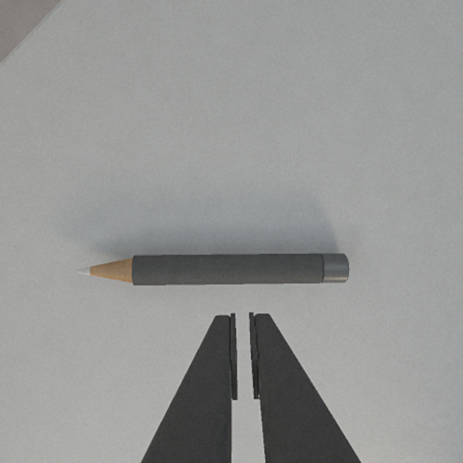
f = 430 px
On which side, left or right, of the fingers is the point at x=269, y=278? right
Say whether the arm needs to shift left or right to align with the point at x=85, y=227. left
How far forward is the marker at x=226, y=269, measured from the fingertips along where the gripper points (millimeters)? 77 mm
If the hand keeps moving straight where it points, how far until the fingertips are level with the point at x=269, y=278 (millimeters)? 78 mm
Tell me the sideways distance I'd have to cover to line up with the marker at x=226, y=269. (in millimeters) 6 mm left
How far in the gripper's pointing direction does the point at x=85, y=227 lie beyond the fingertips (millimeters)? 89 mm
